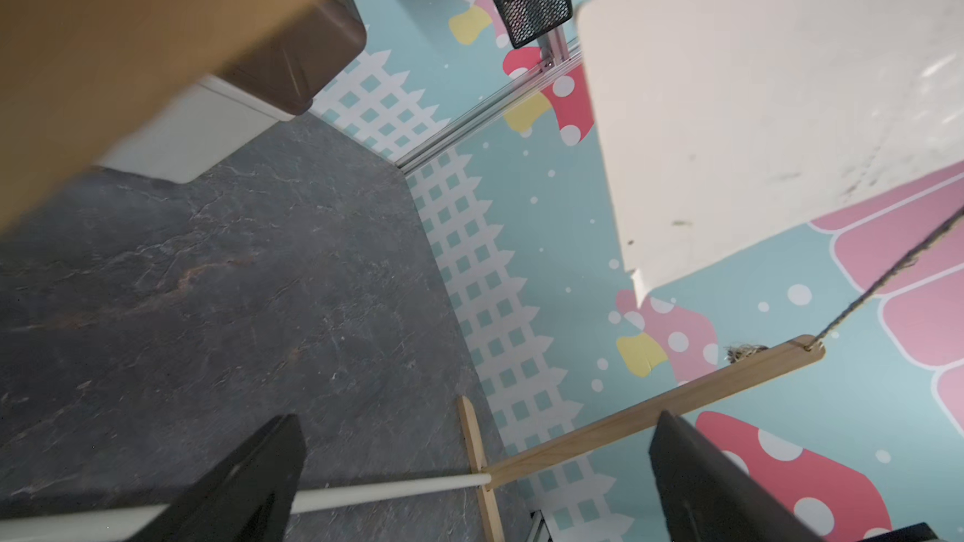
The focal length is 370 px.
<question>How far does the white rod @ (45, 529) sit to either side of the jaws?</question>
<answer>Roughly 199 millimeters to the left for the white rod @ (45, 529).</answer>
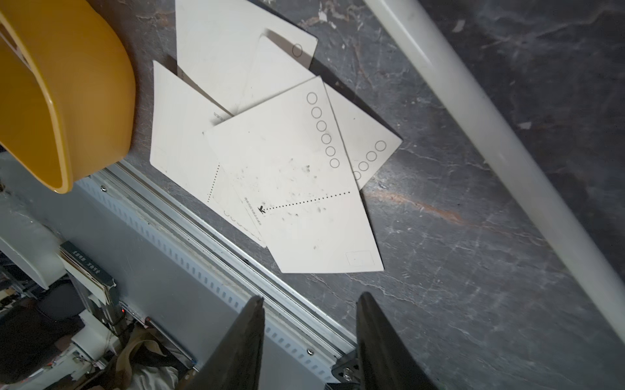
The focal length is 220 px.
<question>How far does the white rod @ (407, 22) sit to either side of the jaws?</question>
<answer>Roughly 38 millimeters to the right for the white rod @ (407, 22).</answer>
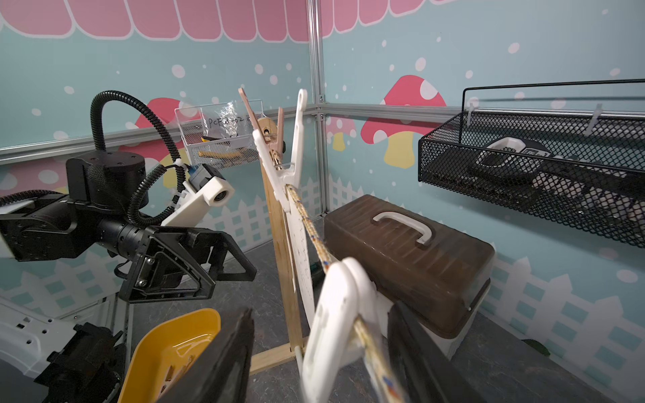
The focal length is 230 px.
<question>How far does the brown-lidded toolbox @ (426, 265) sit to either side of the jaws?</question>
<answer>Roughly 187 millimeters to the right for the brown-lidded toolbox @ (426, 265).</answer>
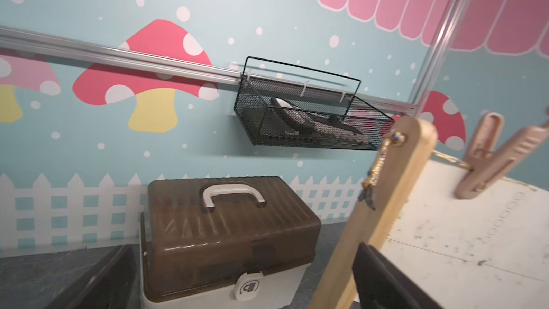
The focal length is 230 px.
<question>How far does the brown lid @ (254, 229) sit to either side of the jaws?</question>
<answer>Roughly 20 millimeters to the right for the brown lid @ (254, 229).</answer>
